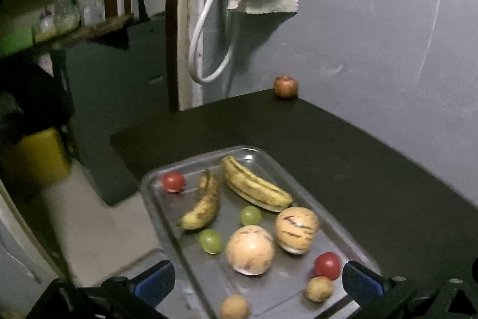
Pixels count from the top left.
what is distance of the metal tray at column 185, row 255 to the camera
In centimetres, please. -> The depth is 28.4 centimetres.
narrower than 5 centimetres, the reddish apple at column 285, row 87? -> no
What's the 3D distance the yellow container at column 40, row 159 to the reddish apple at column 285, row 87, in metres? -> My estimate is 1.485 metres.
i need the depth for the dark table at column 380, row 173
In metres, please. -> Close to 0.447 metres.
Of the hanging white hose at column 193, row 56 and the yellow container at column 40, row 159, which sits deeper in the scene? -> That would be the yellow container.
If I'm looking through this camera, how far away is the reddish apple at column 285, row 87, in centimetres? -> 60.8 centimetres from the camera.
